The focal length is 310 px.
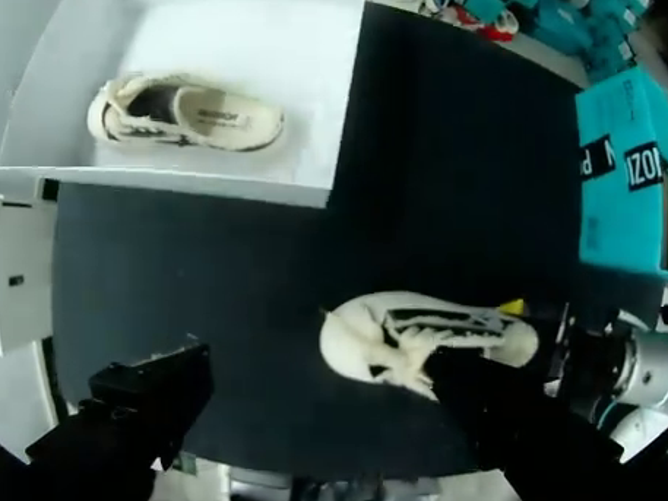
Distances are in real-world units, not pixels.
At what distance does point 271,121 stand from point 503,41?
147.5 centimetres

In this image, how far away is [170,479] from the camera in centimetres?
106.5

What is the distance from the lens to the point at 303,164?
33.4 centimetres

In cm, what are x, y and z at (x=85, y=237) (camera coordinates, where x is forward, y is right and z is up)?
(31.8, -33.5, 1.6)

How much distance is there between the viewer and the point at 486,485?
118.5 cm

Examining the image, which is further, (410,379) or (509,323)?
(509,323)

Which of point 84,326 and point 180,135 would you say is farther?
point 84,326

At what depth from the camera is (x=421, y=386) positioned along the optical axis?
0.278m

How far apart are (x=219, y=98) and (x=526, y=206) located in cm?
40.8

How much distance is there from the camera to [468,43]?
34.2cm

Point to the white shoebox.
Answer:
(168, 178)

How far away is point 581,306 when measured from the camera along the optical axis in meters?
0.371

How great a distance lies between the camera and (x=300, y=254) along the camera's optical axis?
0.340 meters

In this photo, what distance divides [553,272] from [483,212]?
0.153 meters

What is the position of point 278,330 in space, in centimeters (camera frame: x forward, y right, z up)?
(34.2, -6.3, -9.2)

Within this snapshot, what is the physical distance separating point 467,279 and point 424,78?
0.261 m

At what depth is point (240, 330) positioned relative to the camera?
0.339m

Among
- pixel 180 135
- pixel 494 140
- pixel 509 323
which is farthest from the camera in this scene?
pixel 494 140
